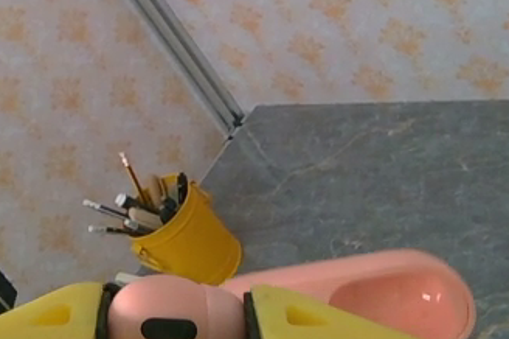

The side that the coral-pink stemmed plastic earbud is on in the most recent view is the left.
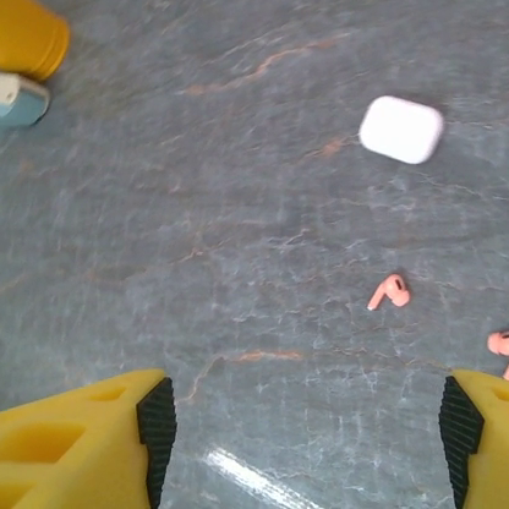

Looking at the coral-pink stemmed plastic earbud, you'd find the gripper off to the left in this shot.
